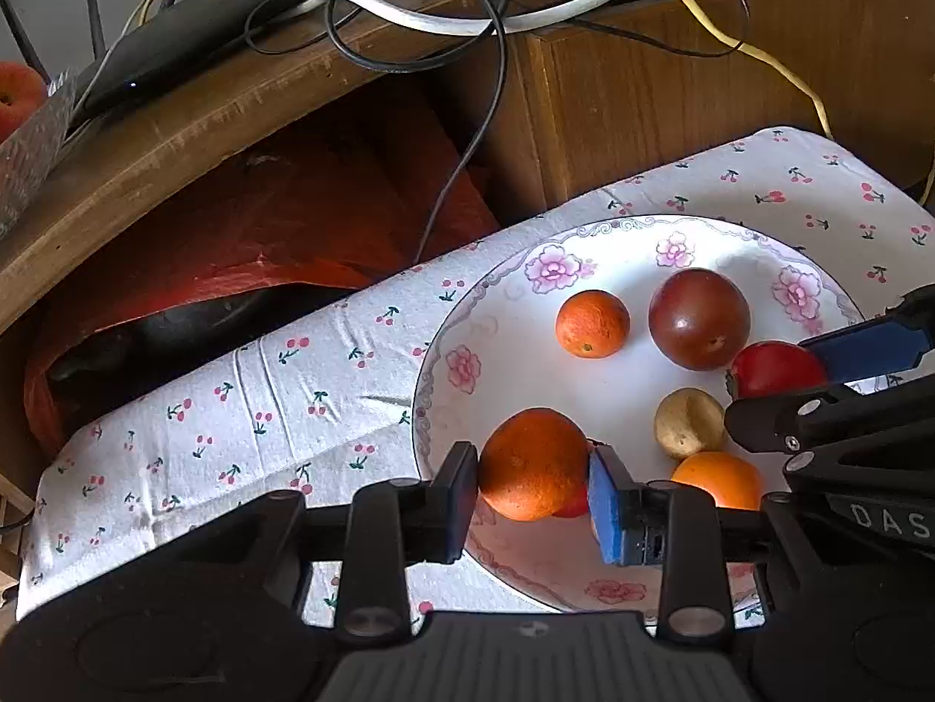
A vertical line starts at the photo's centre and slides sideways. To cross the cloth @ (307, 407) before reaching a side edge, which way should it slide, right or left? -> left
If you cut the photo vertically between the red tomato @ (766, 367) and the small orange @ (593, 323), would the small orange @ (593, 323) be on the right-hand piece? -> no
If you stood beside the camera facing the same way as the lens, which side is the cloth @ (307, 407) on, left or right? -> left
